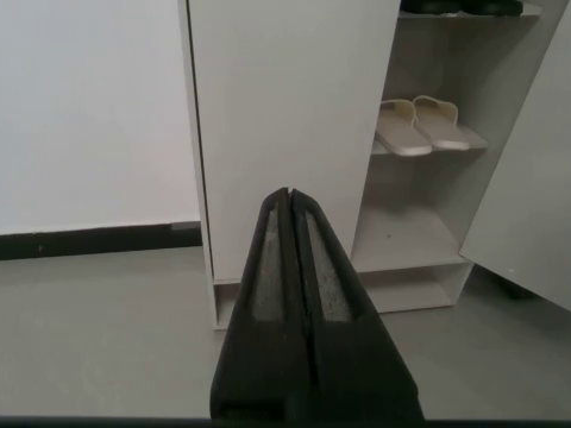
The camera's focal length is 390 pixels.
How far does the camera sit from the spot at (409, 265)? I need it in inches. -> around 29.1 in
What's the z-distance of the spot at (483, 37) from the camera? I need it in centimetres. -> around 67.1 cm
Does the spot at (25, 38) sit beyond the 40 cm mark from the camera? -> yes
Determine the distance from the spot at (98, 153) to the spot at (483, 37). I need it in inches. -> around 28.6 in
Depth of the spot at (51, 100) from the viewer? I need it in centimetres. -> around 68.3 cm
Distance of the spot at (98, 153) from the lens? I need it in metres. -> around 0.757 m
